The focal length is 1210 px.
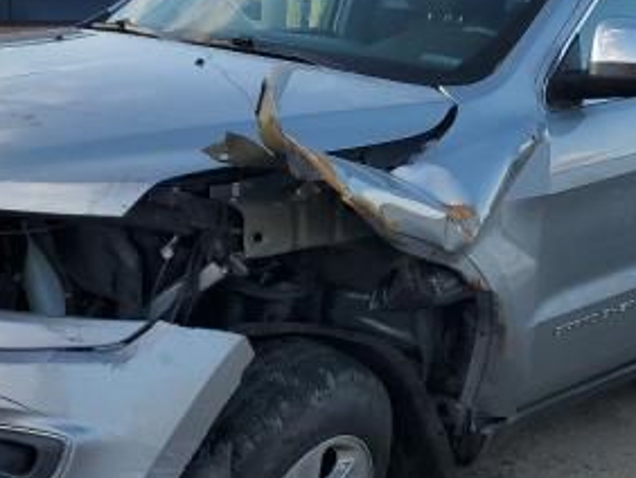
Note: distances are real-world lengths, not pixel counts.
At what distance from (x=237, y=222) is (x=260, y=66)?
713mm

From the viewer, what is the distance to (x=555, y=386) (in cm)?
375

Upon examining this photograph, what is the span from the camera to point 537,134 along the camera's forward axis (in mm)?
3419

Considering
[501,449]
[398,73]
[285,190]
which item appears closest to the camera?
[285,190]

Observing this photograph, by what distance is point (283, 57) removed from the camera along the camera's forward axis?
3.59 metres

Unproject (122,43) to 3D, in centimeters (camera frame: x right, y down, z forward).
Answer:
(-58, -59, 367)

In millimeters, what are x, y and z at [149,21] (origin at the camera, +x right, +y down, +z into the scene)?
(-568, -737, 4142)

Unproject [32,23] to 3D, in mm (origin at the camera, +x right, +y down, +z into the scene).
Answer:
(-1521, -1149, 6544)

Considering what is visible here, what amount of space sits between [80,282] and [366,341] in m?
0.77

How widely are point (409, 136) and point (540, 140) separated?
1.61ft

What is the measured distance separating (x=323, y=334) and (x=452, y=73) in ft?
2.98

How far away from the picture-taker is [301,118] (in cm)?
298

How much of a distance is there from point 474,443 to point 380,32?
1279 millimetres

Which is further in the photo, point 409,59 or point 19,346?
point 409,59

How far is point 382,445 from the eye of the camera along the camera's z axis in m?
3.16

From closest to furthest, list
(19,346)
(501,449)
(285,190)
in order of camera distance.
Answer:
(19,346)
(285,190)
(501,449)

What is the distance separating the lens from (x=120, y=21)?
4232mm

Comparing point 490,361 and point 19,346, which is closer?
point 19,346

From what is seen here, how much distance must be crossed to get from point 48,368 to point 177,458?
324 millimetres

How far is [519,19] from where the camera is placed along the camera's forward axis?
11.8ft

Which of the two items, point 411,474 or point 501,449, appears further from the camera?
point 501,449

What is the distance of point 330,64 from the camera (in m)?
3.55

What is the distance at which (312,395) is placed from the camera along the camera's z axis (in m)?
2.91
